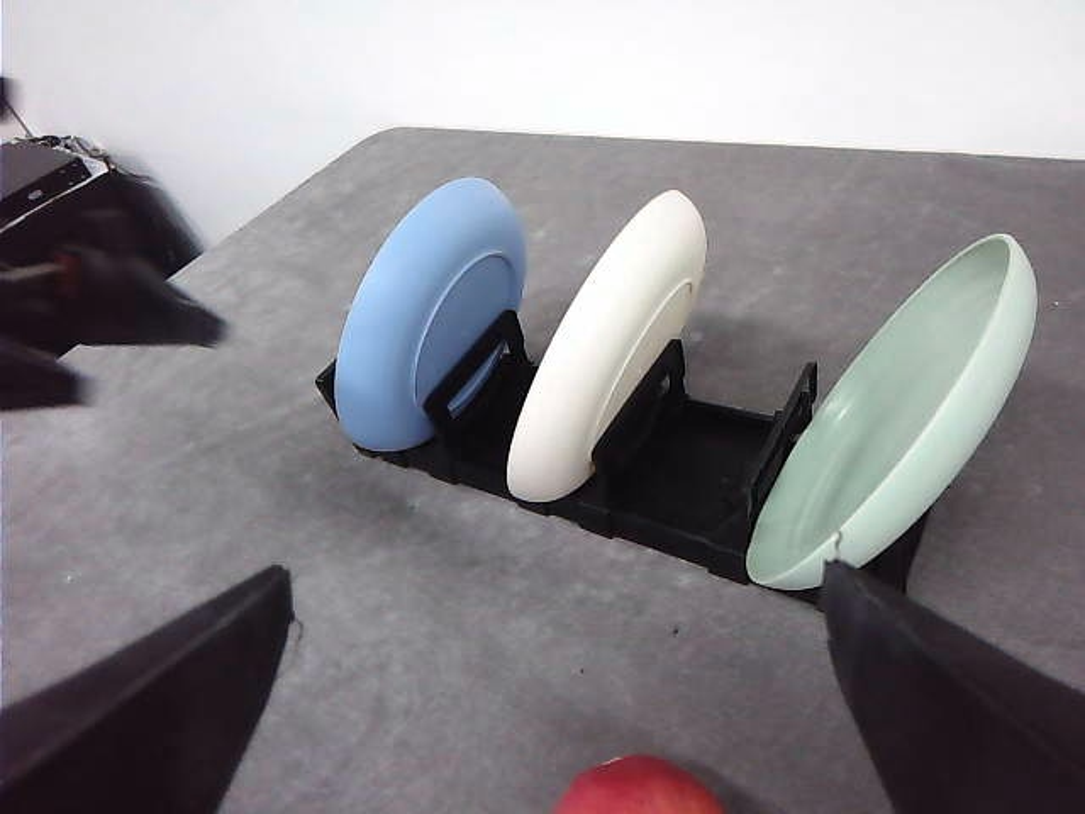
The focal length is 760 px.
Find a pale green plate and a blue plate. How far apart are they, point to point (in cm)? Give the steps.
Pale green plate: at (909, 402), depth ≈ 40.4 cm
Blue plate: at (446, 272), depth ≈ 46.0 cm
Difference in the image plane ≈ 26.3 cm
Depth difference = 46.0 - 40.4 = 5.6 cm
Total distance = √(difference in the image plane² + depth difference²) = √(26.3² + 5.6²) = 26.9 cm
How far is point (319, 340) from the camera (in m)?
0.737
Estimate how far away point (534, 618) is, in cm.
45.4
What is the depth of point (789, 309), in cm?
59.4
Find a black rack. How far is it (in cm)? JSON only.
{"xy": [687, 467], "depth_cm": 49.8}
